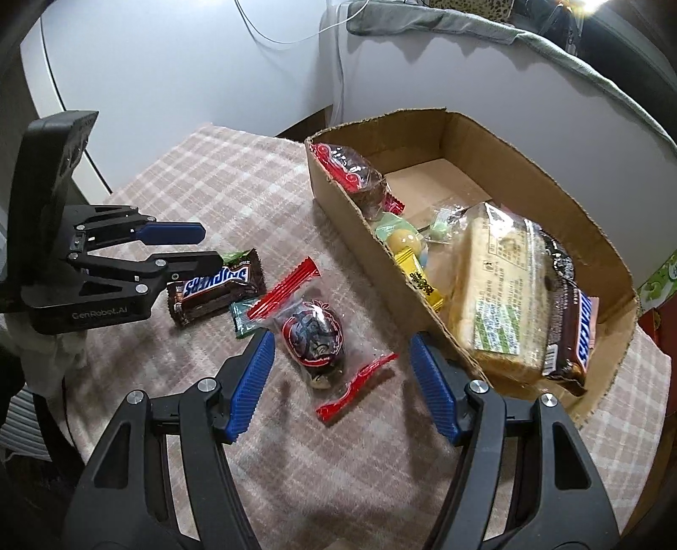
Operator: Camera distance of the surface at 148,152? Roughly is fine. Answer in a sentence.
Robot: I'd say 13 inches.
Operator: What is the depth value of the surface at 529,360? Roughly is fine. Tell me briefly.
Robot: 4 inches, roughly.
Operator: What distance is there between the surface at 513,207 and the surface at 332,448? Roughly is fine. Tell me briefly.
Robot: Roughly 10 inches.
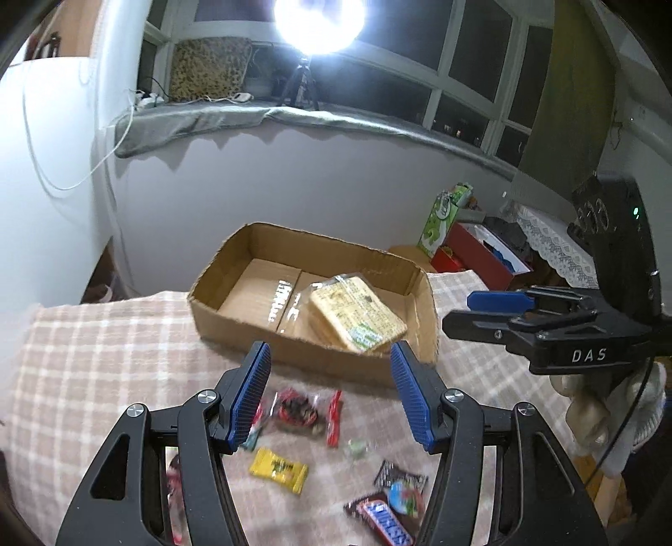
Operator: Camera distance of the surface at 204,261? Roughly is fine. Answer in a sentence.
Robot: I'd say 29 inches.
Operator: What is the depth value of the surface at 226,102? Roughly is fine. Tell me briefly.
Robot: 28 inches, roughly.
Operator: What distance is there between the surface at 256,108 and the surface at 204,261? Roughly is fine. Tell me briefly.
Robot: Roughly 19 inches.
